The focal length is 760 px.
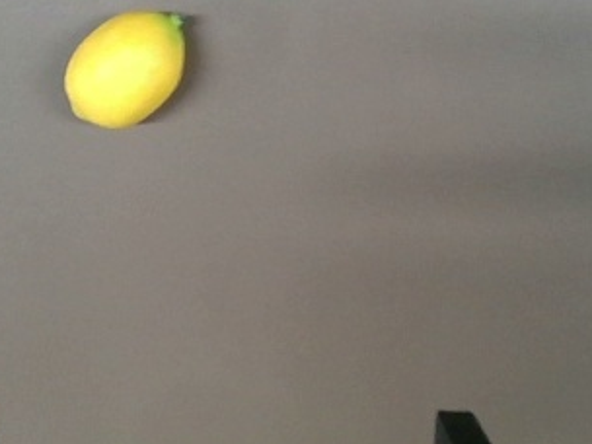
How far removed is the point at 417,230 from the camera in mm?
557

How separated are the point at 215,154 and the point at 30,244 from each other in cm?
15.4

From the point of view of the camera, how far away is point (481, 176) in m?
0.545

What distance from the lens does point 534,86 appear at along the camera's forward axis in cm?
52.6

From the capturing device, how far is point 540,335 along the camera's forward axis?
1.920 feet

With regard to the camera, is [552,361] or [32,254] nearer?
[32,254]

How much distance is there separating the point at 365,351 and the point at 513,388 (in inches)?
4.67

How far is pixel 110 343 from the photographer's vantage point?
579mm

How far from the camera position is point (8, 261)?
0.556 metres

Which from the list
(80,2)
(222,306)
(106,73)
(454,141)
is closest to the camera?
(106,73)

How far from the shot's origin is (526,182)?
1.796ft

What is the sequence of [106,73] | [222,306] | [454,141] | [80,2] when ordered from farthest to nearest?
[222,306]
[454,141]
[80,2]
[106,73]

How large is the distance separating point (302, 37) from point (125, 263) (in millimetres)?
210

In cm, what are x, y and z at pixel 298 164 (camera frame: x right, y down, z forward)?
(0.2, -4.2, 53.9)

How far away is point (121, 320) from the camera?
0.573m

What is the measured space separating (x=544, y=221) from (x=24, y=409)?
422 millimetres

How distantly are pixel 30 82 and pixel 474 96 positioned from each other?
1.020 ft

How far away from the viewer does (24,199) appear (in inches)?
21.33

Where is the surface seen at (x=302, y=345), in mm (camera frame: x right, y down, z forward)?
(4, 93, 583)

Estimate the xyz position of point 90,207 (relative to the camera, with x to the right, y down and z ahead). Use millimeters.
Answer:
(-150, -11, 545)

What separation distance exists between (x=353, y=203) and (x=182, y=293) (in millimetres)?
144

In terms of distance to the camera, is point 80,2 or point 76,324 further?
point 76,324

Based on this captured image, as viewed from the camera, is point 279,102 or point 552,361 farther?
point 552,361
